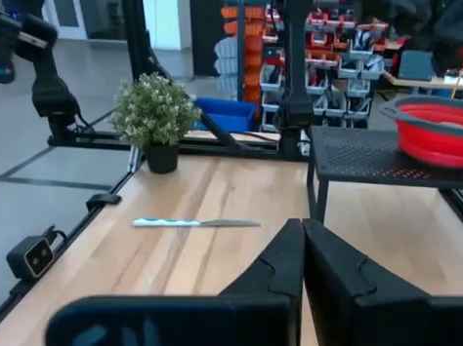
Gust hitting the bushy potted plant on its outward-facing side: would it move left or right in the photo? Right
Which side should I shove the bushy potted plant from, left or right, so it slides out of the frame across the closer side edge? Right
